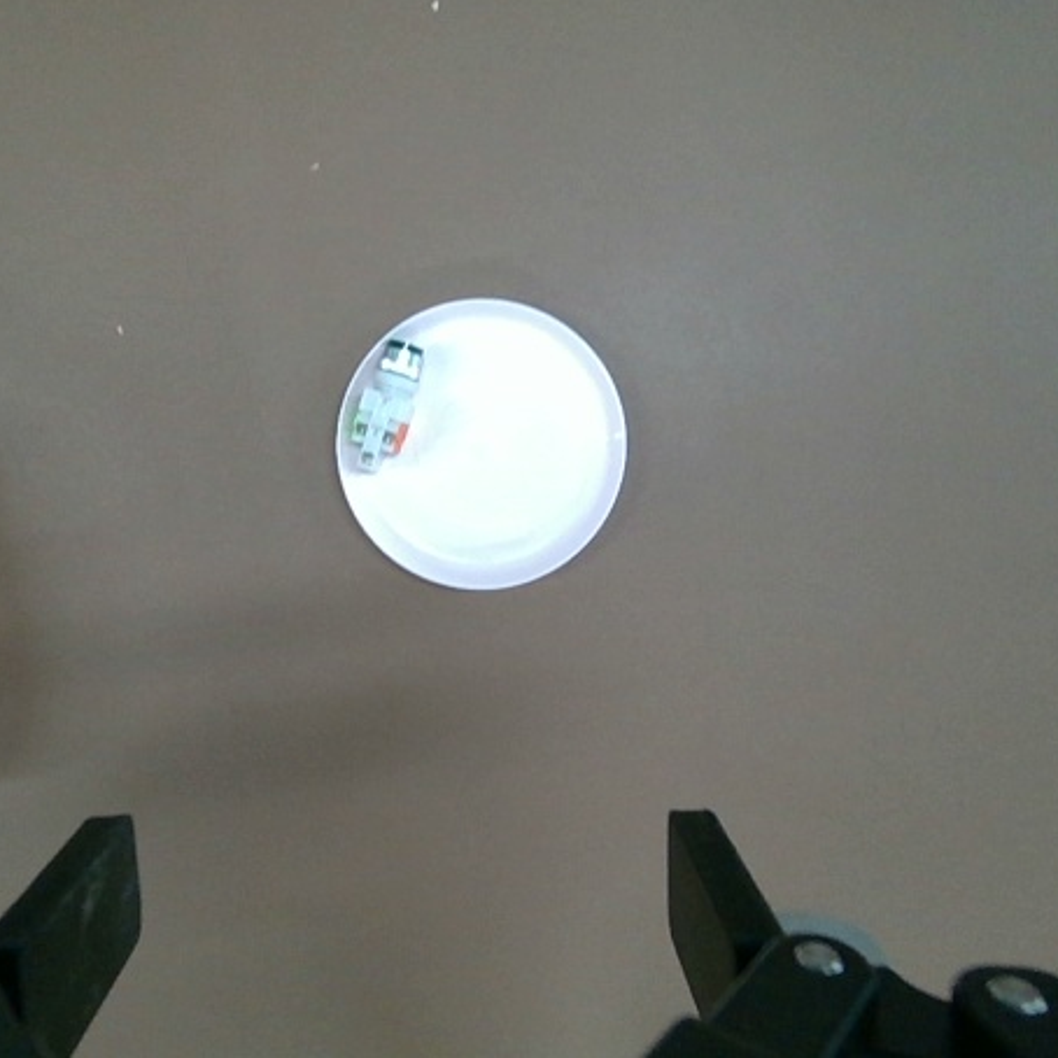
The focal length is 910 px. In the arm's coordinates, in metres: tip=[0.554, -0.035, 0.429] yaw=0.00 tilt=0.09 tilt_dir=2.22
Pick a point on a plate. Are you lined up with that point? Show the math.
Plate: pixel (499, 485)
Spot straight below the gripper: (475, 565)
Error right in the image: about 0.016 m
Error up in the image: about 0.051 m
Image right, in the arm's axes = (cos(yaw), sin(yaw)) = (cos(0.00), sin(0.00)) = (1.000, 0.000)
Image up, in the arm's axes = (-sin(yaw), cos(yaw)) = (0.000, 1.000)
Move = error right * image right + error up * image up = 0.016 * (1.000, 0.000) + 0.051 * (0.000, 1.000) = (0.016, 0.051) m
Target = tip + move = (0.554, -0.035) + (0.016, 0.051) = (0.570, 0.016) m
Length of the move = sqrt(0.016^2 + 0.051^2) = 0.053 m
Lined up (within 0.02 m)? 0.053 >= 0.02, so no
